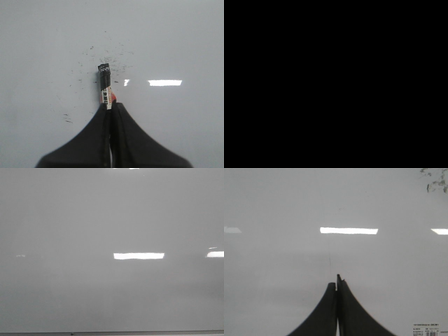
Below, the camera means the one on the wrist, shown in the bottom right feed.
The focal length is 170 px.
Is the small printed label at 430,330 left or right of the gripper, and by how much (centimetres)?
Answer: right 15.6
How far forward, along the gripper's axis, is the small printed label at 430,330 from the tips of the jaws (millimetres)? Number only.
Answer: 127
